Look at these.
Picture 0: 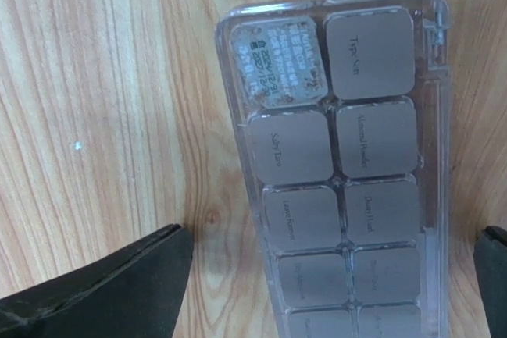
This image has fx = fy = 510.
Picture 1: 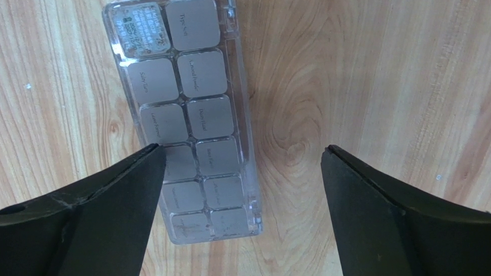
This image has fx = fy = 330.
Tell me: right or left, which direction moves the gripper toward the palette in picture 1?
Left
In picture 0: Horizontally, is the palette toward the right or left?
Right
